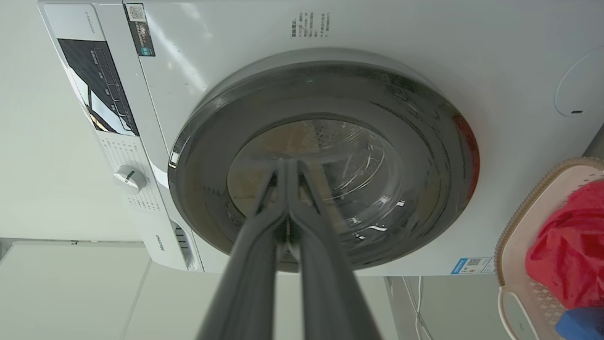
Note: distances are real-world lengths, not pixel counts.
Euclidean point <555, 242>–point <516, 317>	14.0 centimetres
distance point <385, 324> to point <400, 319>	8.4 centimetres
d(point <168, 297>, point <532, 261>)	133.2 centimetres
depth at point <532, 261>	52.8 centimetres
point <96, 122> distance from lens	45.2 centimetres
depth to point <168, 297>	134.0 centimetres
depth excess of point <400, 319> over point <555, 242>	88.3 centimetres
